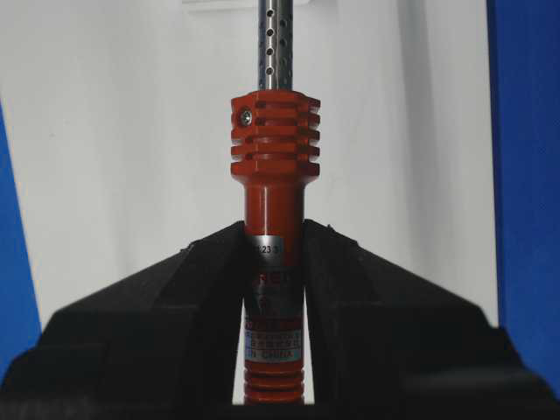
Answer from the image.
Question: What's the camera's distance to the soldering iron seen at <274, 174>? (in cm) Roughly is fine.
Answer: The depth is 15 centimetres.

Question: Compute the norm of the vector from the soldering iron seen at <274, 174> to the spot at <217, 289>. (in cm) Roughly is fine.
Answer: Just about 5 centimetres.

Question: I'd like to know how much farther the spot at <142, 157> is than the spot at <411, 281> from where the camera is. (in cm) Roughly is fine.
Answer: By about 16 centimetres.

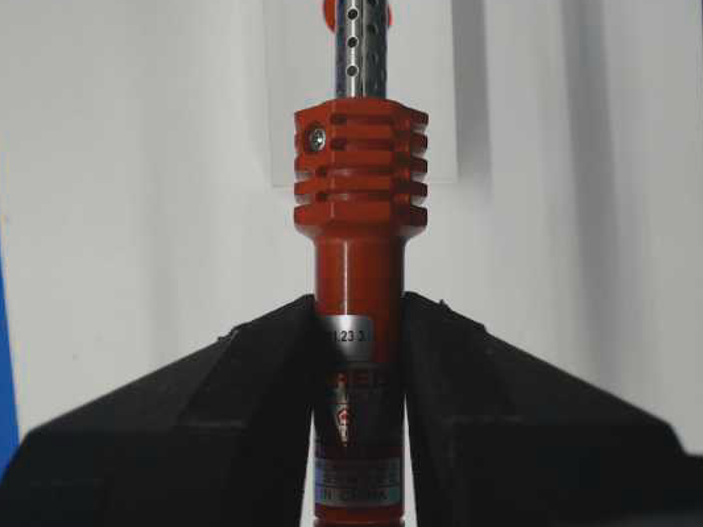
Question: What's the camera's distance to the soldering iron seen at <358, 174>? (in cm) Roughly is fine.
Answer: The depth is 15 centimetres.

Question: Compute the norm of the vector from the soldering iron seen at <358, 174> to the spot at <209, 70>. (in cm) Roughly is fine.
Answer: Just about 13 centimetres.

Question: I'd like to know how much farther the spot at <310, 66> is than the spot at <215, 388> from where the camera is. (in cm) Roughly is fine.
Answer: By about 16 centimetres.

